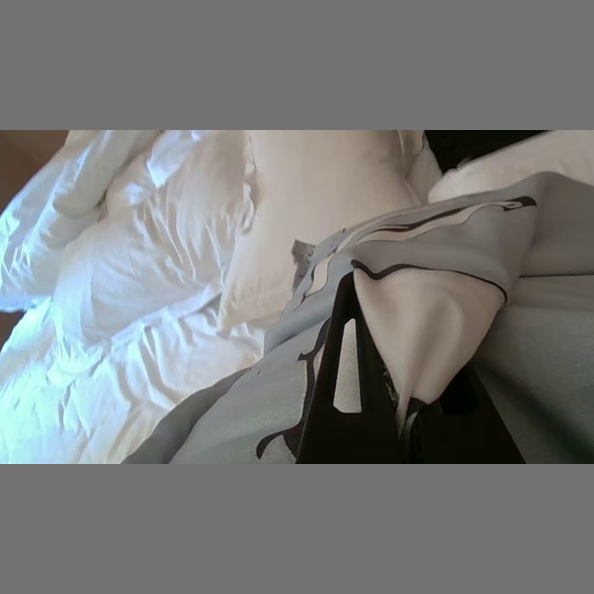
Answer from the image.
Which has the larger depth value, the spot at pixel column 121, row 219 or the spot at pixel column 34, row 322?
The spot at pixel column 34, row 322
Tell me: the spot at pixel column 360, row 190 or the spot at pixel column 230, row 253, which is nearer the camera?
The spot at pixel column 360, row 190
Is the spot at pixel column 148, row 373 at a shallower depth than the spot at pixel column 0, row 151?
Yep
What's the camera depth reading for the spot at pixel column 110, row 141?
Around 1.515 metres
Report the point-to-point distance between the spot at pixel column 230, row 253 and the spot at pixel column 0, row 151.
Around 2.395 metres
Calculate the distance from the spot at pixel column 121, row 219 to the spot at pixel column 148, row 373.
Around 0.410 metres
